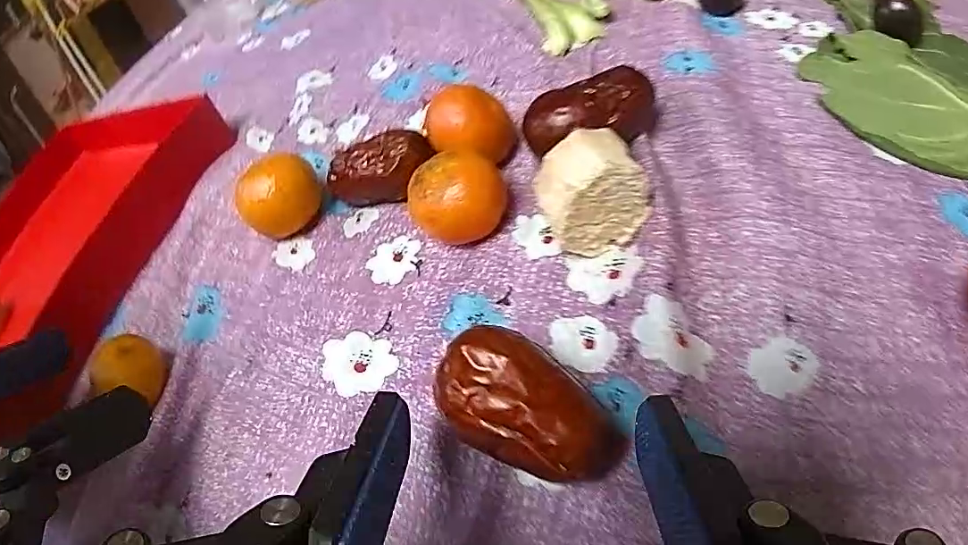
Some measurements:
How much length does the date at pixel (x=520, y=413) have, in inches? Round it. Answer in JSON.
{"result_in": 2}
